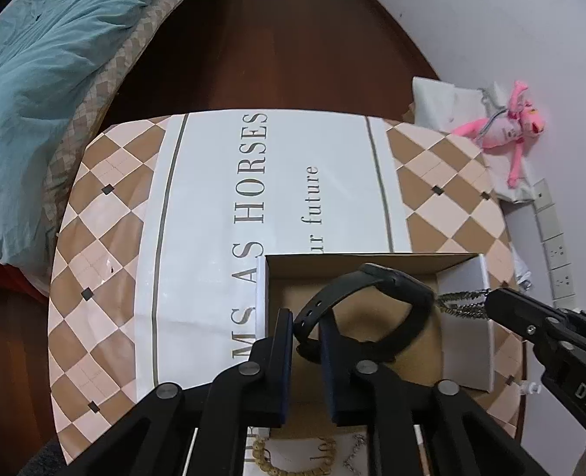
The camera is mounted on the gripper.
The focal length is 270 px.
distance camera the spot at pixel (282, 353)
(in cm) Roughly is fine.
It's roughly 9 centimeters from the lens.

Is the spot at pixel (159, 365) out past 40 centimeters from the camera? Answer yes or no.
No

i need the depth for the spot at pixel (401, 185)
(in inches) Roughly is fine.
11 inches from the camera.

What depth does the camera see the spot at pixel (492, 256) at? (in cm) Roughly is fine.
Estimated at 26 centimeters.

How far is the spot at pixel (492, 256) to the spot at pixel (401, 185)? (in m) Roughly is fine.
It's about 0.15 meters.

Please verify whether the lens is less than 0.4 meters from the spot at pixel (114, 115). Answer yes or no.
No

